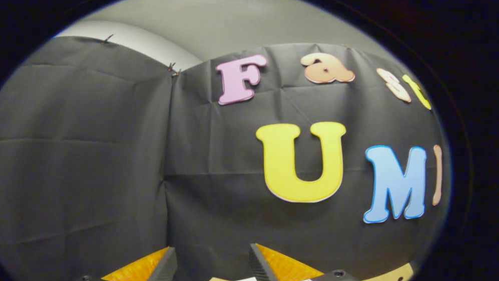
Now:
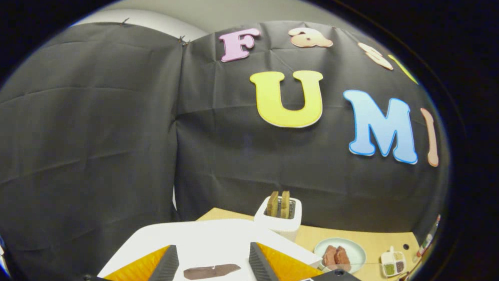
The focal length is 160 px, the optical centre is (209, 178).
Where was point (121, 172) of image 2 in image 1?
[105, 245]
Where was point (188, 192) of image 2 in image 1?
[182, 259]
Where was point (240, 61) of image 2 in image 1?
[243, 105]
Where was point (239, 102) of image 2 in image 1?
[242, 166]
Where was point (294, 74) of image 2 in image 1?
[312, 127]
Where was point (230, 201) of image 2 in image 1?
[232, 272]
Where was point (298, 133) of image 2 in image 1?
[310, 205]
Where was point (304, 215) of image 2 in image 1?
hidden
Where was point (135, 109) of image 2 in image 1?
[116, 168]
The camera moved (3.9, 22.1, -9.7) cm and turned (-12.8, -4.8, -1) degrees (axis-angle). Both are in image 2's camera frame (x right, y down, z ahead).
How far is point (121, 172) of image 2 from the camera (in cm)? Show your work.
Same point in image 1: (105, 245)
Lens distortion: too large to triangulate
Estimated depth ~ 70.5 cm
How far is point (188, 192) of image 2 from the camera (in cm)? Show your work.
Same point in image 1: (182, 259)
Lens distortion: too large to triangulate
Estimated depth ~ 97.5 cm
